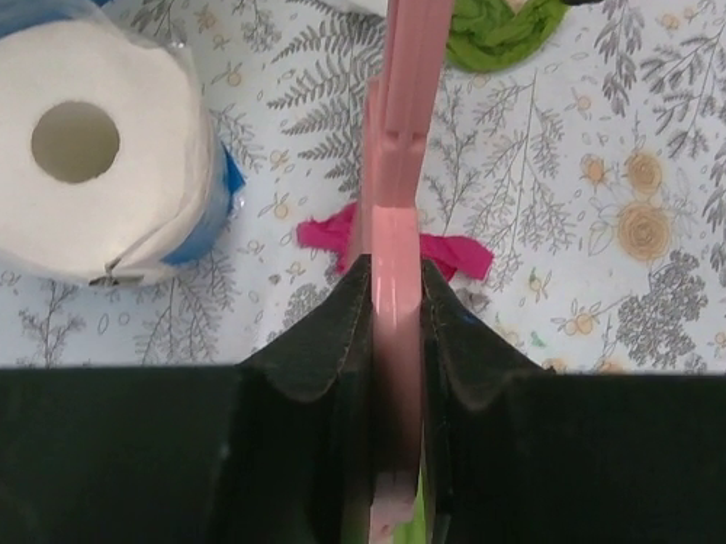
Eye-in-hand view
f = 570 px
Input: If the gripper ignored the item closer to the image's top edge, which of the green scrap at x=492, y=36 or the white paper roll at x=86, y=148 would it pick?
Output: the white paper roll
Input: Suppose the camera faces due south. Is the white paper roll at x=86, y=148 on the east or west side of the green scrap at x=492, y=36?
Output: east
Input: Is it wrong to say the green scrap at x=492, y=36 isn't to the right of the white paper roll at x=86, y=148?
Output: yes
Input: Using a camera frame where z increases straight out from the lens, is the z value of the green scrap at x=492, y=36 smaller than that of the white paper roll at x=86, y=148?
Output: no
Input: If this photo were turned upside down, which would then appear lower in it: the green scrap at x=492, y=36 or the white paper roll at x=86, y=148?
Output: the green scrap
